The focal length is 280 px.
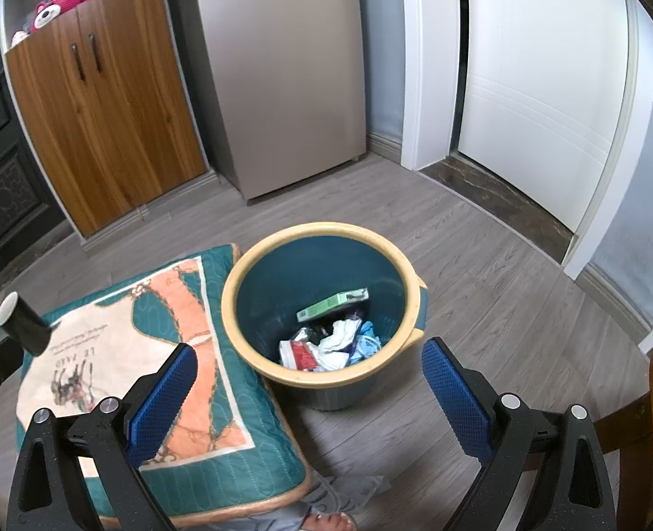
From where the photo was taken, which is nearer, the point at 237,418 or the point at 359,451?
the point at 237,418

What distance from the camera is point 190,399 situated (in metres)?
0.288

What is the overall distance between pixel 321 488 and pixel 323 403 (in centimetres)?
20.2

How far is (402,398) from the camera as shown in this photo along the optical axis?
19.65 inches

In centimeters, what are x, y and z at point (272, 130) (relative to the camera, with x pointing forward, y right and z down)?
(82.7, -17.1, -43.5)

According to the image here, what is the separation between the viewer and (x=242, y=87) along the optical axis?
68.2 cm

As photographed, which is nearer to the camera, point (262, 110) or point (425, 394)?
point (425, 394)

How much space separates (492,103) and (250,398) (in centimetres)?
130.0

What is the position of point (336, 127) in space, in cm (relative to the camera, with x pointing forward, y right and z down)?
(97.1, 4.4, -51.4)

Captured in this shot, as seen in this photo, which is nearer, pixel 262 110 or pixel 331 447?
pixel 331 447

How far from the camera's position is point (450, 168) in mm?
1097

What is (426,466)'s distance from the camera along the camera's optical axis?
1.315 ft

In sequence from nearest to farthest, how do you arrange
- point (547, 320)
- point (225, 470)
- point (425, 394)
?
1. point (225, 470)
2. point (425, 394)
3. point (547, 320)

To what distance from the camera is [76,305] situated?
39.3cm

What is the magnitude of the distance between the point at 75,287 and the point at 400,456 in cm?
116.4

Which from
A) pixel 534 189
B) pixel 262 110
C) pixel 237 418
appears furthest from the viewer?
pixel 534 189

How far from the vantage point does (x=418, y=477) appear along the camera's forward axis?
15.26 inches

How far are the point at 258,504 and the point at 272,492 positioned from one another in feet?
0.071

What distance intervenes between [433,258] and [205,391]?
65.8cm

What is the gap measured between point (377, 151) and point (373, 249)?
2.982ft

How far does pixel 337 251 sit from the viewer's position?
0.460m

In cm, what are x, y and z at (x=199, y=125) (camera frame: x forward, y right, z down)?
(97.2, -51.1, -57.5)

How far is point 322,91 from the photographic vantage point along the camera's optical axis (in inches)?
33.08
